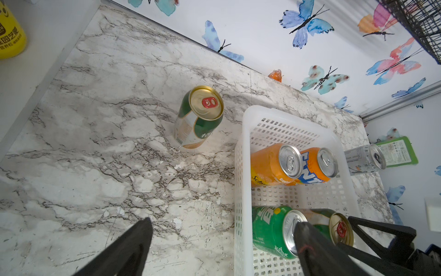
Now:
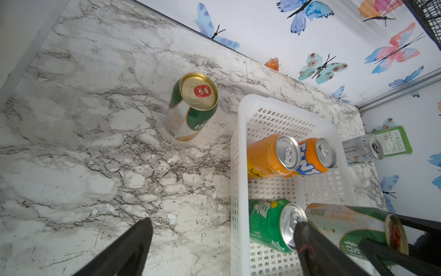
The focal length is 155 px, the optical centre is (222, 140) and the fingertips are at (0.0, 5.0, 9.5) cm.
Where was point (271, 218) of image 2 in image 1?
[275, 224]
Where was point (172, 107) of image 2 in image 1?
[181, 117]
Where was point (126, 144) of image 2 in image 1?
[136, 151]
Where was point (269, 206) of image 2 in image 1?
[273, 213]
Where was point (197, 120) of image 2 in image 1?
[204, 129]
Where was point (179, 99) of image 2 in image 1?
[188, 109]
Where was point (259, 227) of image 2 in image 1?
[263, 233]
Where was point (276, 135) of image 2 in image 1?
[279, 144]
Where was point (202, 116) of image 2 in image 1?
[208, 126]
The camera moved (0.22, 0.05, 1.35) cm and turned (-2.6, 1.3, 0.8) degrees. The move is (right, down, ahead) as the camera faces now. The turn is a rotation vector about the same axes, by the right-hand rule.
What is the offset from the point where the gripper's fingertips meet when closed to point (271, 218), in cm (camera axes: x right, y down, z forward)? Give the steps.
In image 1: (275, 224)
Lens distortion: small
Without the rotation = (275, 224) rotated by (2.6, -1.3, -0.8) degrees = (271, 214)
Parallax in y = 214 - 218 = -4 px, too small to triangulate
Depth ≈ 20.4 cm
Right of the camera ≈ 6.5 cm
Down from the camera ≈ 9.6 cm
Offset = (right, down, depth) - fingertips = (6.5, 9.6, 20.4) - (0.0, 5.0, 9.5) = (6.5, 4.6, 10.9) cm
If I closed now, would that point be between the fingertips? no
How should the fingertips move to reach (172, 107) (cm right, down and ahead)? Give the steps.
In image 1: (181, 117)
Lens distortion: small
Without the rotation = (181, 117) rotated by (2.6, -1.3, -0.8) degrees = (177, 110)
Parallax in x = 177 - 172 = 5 px, too small to triangulate
Depth ≈ 21.2 cm
Right of the camera ≈ -6.9 cm
Down from the camera ≈ -4.2 cm
Offset = (right, down, depth) - fingertips = (-6.9, -4.2, 21.2) - (0.0, 5.0, 9.5) = (-6.9, -9.2, 11.7) cm
If I closed now, would that point be between the fingertips? no
